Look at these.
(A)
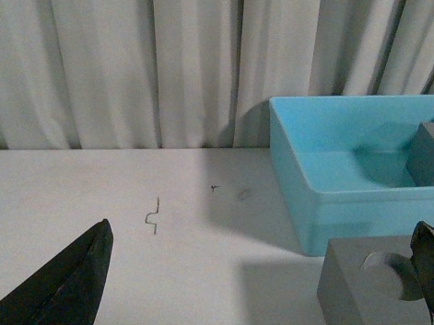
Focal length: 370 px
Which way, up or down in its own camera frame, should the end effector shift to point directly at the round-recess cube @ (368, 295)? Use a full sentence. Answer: For the jaws to point directly at the round-recess cube @ (368, 295), the camera frame direction is down.
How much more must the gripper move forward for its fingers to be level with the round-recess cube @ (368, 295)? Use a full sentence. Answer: The round-recess cube @ (368, 295) lies ahead of the gripper tips, along the gripper axis, by 11.3 cm.
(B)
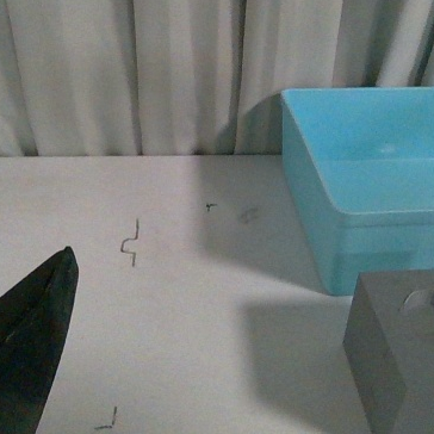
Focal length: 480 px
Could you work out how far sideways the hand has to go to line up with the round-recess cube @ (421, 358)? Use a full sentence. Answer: In the left-right direction, the round-recess cube @ (421, 358) is displaced from the claw by 11.2 cm right.
